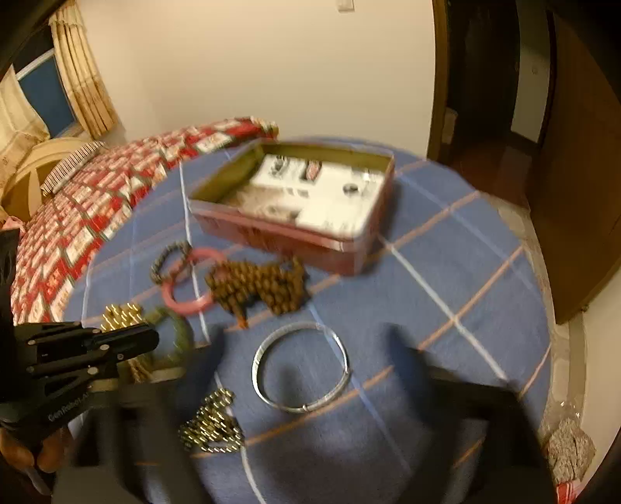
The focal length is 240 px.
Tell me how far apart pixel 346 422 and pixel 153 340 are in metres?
0.15

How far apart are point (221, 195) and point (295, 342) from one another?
213mm

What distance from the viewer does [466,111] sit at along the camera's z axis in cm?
167.7

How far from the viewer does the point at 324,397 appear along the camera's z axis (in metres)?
0.14

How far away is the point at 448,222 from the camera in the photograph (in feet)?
0.69

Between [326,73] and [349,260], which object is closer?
[349,260]

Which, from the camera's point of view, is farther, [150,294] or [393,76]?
[393,76]

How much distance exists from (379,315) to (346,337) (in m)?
0.03

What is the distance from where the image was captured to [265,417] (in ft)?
0.45

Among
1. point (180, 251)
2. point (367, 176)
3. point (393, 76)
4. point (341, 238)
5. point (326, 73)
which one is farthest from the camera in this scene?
point (326, 73)

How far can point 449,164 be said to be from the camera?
1.34m

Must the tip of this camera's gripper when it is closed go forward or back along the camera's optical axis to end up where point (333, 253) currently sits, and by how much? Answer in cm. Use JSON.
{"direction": "forward", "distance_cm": 5.0}

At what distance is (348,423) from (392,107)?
137.2cm

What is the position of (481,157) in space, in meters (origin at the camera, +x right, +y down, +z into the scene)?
(1.463, -0.881, 1.395)

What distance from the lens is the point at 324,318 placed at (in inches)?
7.03

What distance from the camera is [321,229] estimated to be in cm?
17.1

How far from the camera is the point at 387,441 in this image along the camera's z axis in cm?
11.1

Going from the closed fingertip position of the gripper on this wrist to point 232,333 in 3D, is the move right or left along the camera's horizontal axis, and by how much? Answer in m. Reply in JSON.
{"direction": "left", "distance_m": 0.058}

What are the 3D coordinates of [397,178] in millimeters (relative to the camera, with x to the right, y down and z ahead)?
(119, -109, 270)

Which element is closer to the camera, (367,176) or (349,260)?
(349,260)

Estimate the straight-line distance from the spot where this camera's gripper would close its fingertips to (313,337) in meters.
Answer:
0.04

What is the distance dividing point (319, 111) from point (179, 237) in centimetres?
131.5

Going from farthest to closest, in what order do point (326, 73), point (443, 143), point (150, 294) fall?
point (443, 143), point (326, 73), point (150, 294)

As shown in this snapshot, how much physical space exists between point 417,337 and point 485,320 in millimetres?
62

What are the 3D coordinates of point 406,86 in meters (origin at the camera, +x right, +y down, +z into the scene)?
(0.525, -0.910, 0.875)

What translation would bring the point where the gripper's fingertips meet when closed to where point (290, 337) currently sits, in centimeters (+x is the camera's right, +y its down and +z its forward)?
(-1.0, 1.8, 4.4)

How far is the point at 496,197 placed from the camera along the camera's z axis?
1086 millimetres
